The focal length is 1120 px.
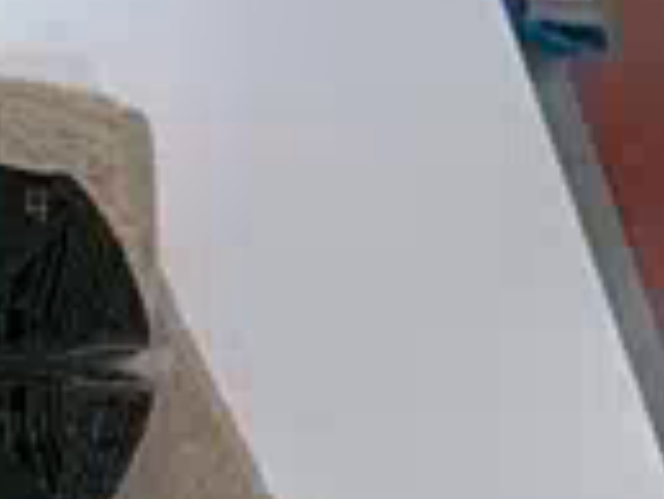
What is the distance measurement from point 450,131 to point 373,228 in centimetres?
6.1

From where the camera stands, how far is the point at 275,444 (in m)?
0.302

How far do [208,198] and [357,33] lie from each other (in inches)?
3.67

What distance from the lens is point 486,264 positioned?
0.389 meters

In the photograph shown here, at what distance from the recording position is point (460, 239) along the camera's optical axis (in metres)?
0.382

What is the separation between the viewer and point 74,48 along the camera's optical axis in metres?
0.296

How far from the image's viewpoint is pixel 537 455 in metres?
0.381

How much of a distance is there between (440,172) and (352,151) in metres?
0.041

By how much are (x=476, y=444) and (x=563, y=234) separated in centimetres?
10.6

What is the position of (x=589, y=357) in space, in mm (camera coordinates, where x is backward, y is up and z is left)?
(-419, -41, -99)

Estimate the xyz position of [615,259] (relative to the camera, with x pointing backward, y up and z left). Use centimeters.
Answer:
(-211.0, -1.9, -54.9)

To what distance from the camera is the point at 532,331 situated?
1.305 ft

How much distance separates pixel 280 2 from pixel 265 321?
102 mm

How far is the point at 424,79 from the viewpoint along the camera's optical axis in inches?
15.40

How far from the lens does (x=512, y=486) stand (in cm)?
36.6

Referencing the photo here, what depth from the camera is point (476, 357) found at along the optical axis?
0.371 m

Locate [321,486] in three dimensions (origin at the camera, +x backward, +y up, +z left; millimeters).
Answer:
(-310, -66, 2)

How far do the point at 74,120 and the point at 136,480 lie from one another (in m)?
0.085
